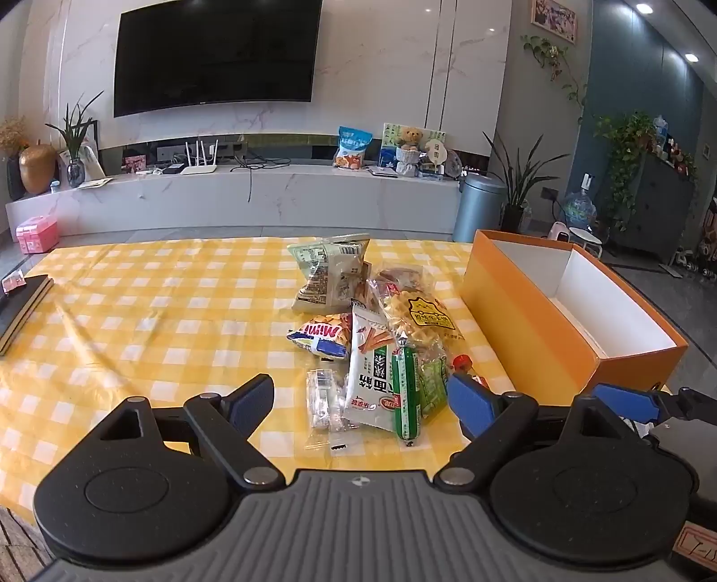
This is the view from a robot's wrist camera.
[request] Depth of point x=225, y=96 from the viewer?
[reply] 1.4m.
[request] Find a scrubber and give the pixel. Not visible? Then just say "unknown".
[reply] unknown
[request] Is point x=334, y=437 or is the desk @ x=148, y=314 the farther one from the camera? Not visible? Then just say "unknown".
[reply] The desk @ x=148, y=314.
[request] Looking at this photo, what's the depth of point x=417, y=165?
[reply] 1.8m.
